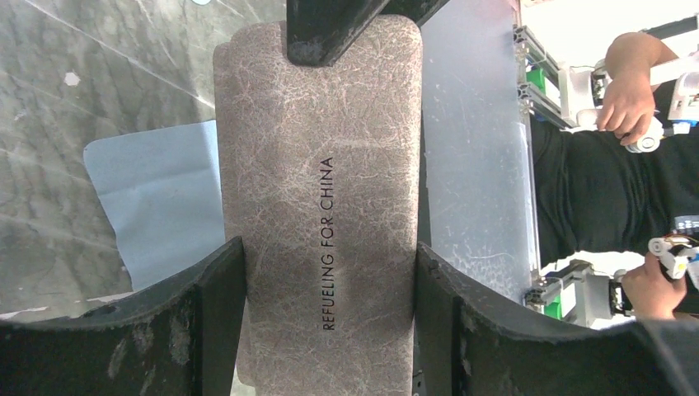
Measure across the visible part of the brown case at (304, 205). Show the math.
True size ≈ 7.0 cm
Endpoints: (222, 205), (417, 205)
Size in the image = 417 - 222 = 195 px
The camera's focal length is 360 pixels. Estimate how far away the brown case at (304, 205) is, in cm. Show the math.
Depth = focal length · true size / size in the image = 360 · 7.0 / 195 = 12.9 cm
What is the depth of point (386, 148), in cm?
11.7
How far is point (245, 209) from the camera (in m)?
0.12
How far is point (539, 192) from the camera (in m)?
0.95
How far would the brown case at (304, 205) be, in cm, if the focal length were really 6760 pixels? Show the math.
Depth = focal length · true size / size in the image = 6760 · 7.0 / 195 = 242.7 cm
